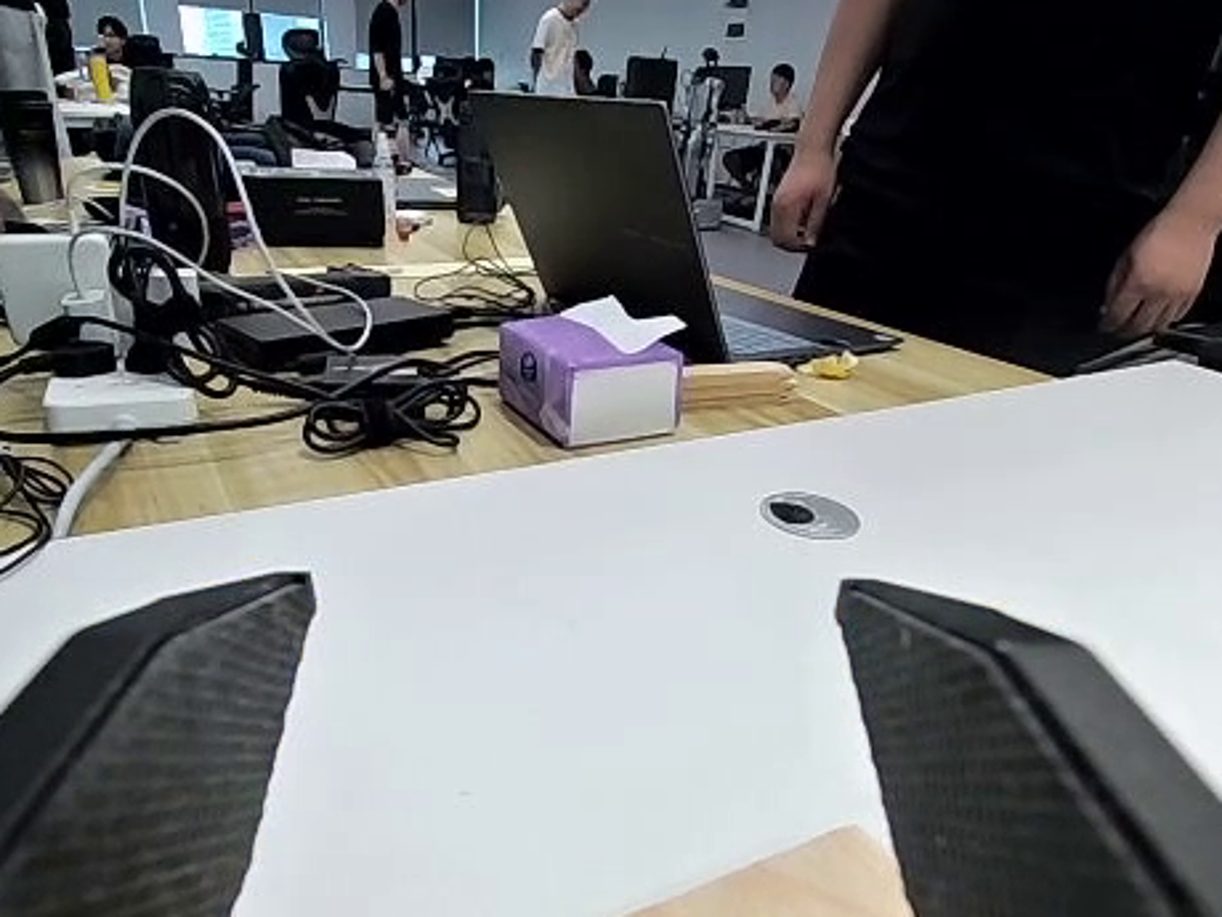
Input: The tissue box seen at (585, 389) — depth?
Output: Somewhere near 0.574 meters.
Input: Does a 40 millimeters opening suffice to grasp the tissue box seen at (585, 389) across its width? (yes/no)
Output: No
